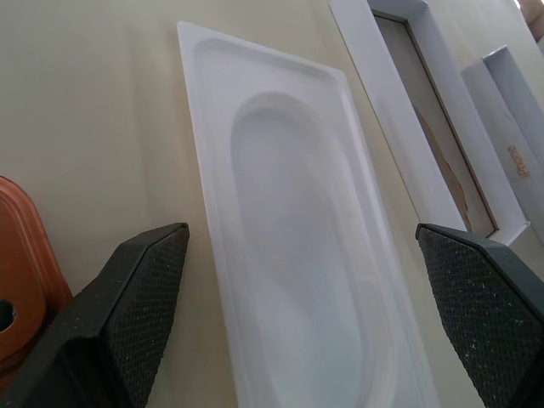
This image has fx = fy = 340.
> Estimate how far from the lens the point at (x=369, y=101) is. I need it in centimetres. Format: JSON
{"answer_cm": 20.9}
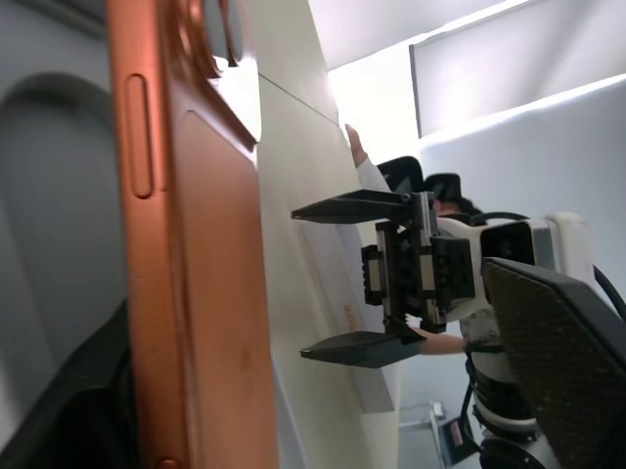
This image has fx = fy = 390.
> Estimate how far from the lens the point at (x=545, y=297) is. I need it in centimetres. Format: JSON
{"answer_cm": 7.3}
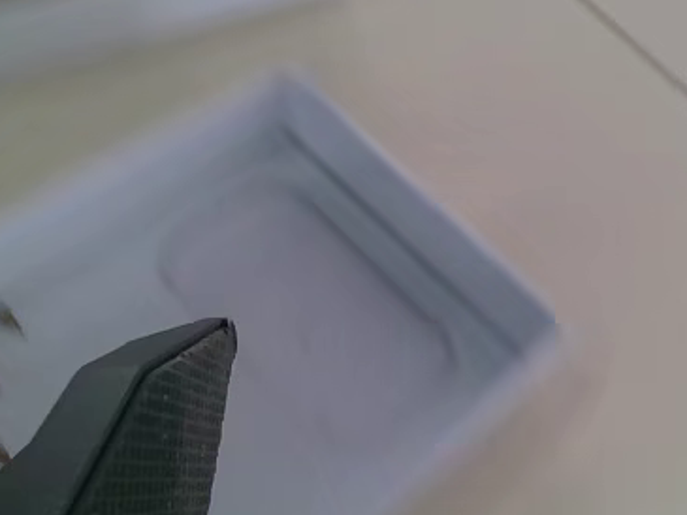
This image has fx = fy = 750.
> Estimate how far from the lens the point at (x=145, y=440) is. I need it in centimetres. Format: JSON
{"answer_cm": 7.4}
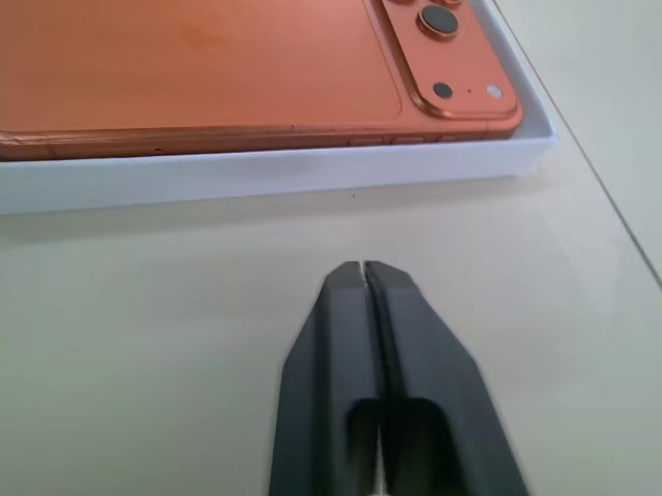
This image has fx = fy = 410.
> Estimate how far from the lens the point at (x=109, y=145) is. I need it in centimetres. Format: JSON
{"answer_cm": 10.4}
